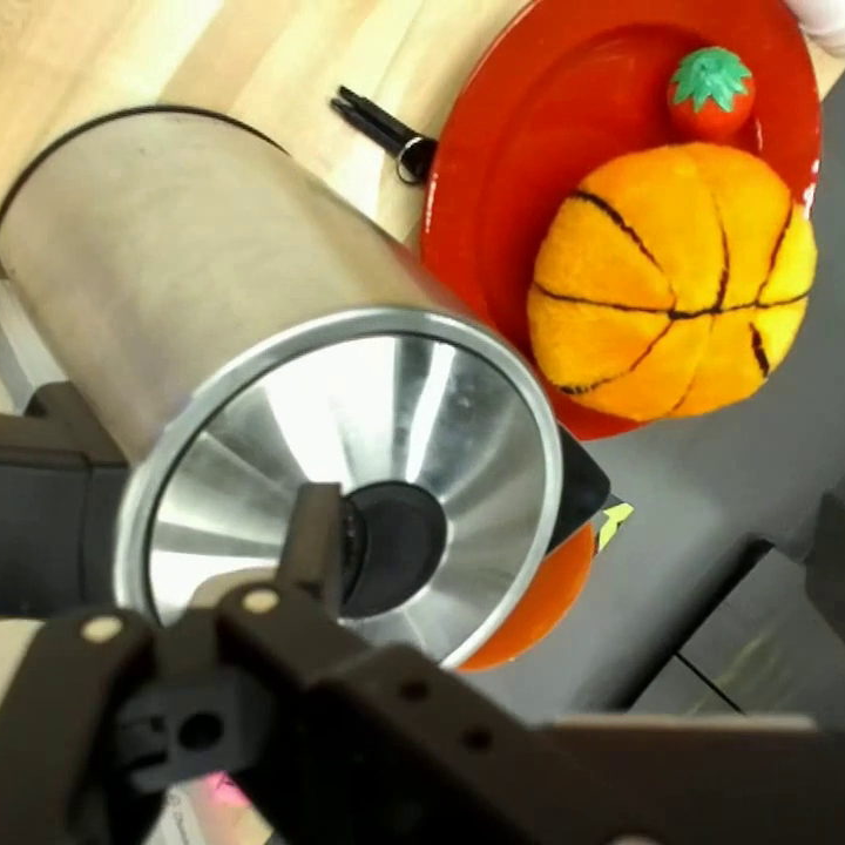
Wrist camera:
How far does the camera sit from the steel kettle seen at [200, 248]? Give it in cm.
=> In camera coordinates, the steel kettle seen at [200, 248] has a depth of 22.1 cm.
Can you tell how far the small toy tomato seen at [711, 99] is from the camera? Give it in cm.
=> In this image, the depth of the small toy tomato seen at [711, 99] is roughly 43.5 cm.
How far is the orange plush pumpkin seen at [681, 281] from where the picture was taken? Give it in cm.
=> Along the camera's viewing axis, the orange plush pumpkin seen at [681, 281] is 39.3 cm out.
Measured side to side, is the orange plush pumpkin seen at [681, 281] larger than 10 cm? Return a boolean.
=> true
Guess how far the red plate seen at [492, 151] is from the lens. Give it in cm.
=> From where the picture was taken, the red plate seen at [492, 151] is about 41.8 cm away.
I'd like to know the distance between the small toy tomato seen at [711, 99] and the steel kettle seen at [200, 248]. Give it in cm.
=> In the real scene, the small toy tomato seen at [711, 99] and the steel kettle seen at [200, 248] are separated by 31.8 cm, point to point.
